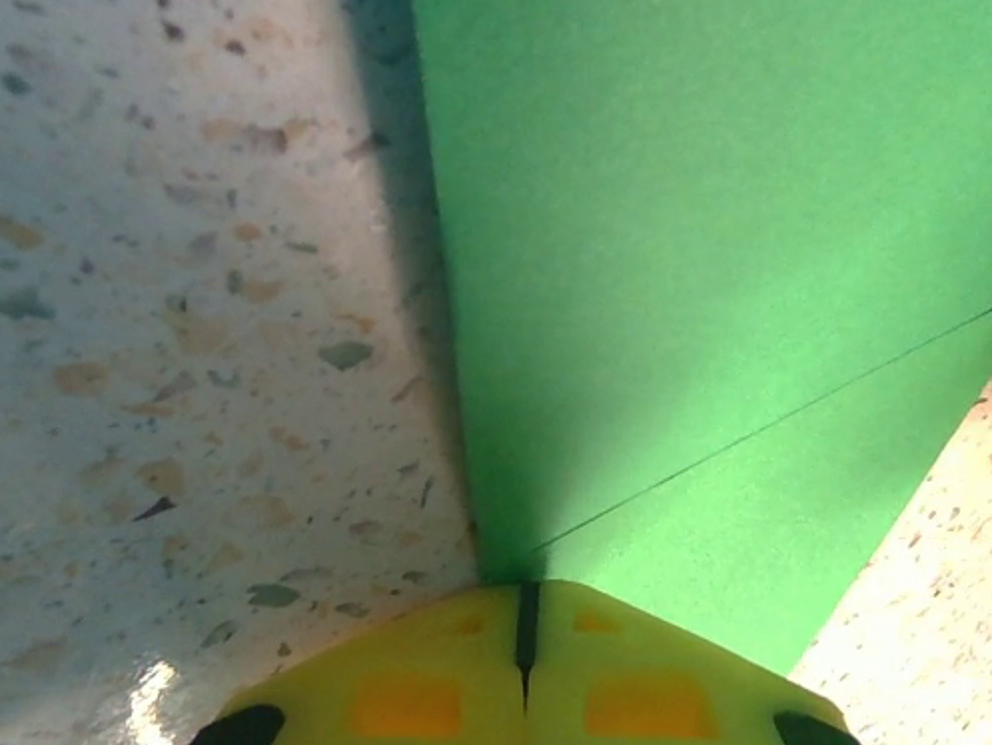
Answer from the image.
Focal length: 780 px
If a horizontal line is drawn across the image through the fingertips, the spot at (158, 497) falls above it.
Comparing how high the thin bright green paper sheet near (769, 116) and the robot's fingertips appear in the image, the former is higher.
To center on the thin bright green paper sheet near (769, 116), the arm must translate right.
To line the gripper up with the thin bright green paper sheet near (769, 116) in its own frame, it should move 0.022 metres right and 0.058 metres up.
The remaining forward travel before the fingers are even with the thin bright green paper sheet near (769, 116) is 0.006 metres.
